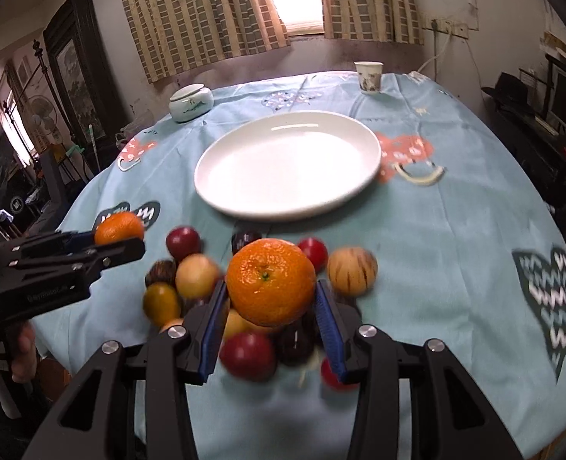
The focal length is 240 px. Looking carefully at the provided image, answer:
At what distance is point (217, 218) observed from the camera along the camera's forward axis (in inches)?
11.10

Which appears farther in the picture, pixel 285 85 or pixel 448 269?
pixel 285 85

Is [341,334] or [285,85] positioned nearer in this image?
[341,334]

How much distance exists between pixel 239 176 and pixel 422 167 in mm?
257

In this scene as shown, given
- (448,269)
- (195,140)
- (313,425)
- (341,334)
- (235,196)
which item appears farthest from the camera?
(195,140)

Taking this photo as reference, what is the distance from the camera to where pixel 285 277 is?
0.11 m

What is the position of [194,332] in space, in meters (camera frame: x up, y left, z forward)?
(-0.036, 0.031, 0.074)

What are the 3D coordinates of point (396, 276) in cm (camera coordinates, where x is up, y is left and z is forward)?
(-4.1, -10.1, 19.1)

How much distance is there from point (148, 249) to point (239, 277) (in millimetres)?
219

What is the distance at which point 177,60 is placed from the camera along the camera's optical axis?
38.49 inches

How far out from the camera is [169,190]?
0.35m

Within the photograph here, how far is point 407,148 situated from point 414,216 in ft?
0.47

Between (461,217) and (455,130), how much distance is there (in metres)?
0.21

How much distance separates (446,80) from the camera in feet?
2.69

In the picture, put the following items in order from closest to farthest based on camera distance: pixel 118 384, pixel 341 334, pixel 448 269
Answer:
pixel 118 384 → pixel 341 334 → pixel 448 269

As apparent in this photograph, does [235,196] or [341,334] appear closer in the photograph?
[341,334]

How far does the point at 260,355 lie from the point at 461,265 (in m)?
0.19

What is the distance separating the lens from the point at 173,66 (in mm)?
989

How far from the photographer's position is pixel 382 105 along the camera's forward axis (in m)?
0.43

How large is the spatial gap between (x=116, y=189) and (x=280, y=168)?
1.141ft

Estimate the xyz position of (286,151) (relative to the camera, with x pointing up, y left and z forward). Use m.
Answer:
(0.119, -0.006, 0.348)

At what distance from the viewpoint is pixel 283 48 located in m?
0.95

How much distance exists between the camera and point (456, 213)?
216 millimetres
